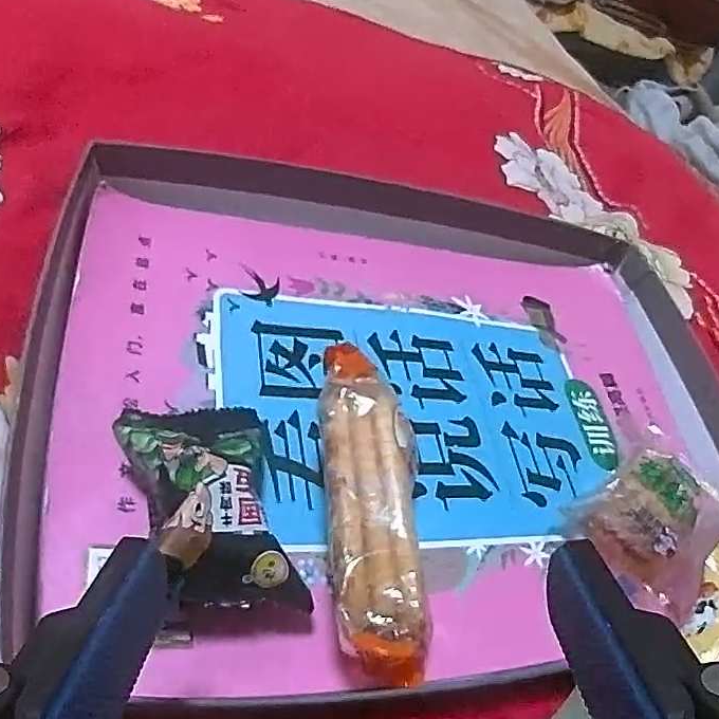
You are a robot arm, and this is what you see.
### Is the width of the long orange biscuit pack @ [370, 511] shorter than 50 mm? Yes or no?
yes

### Which direction, right or left, would a robot push the dark green snack pack @ [206, 490] to get it to the long orange biscuit pack @ [370, 511]?
right

### The dark green snack pack @ [206, 490] doesn't move. Which way, right or left, does the shallow grey tray @ [333, 696] need to travel in the image to reach it?
left

### Picture-wise, is the dark green snack pack @ [206, 490] up or down from the shallow grey tray @ [333, 696]?
up

### Compared to the shallow grey tray @ [333, 696], is the long orange biscuit pack @ [370, 511] down or up on screen?
up

